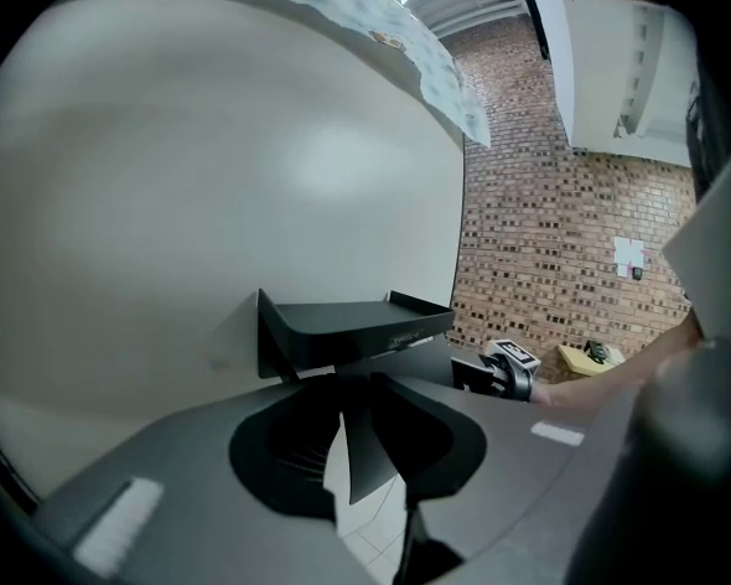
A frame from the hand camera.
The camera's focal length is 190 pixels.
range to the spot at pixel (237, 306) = 15.4 cm.
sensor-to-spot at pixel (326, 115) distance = 15.8 cm.
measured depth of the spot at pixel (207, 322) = 13.8 cm.
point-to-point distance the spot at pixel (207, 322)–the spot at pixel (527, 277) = 226.7 cm.
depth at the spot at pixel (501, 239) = 174.7 cm.
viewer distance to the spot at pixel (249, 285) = 15.7 cm.
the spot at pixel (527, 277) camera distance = 155.5 cm.
